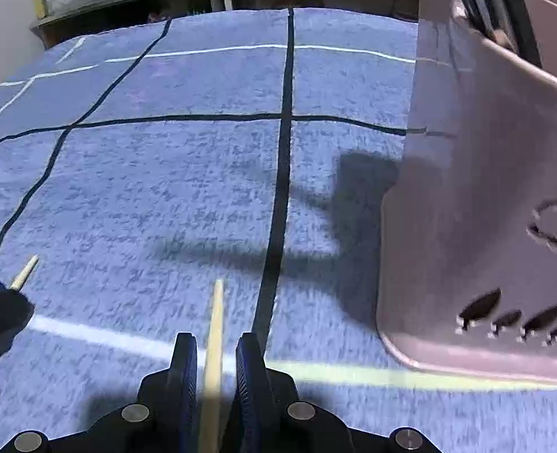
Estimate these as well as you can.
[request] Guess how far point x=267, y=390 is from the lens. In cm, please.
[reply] 8.5 cm.
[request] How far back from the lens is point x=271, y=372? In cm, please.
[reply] 9.4 cm.
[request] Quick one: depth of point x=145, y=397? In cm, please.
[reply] 7.6 cm.
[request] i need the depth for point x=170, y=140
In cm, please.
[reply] 21.4 cm.
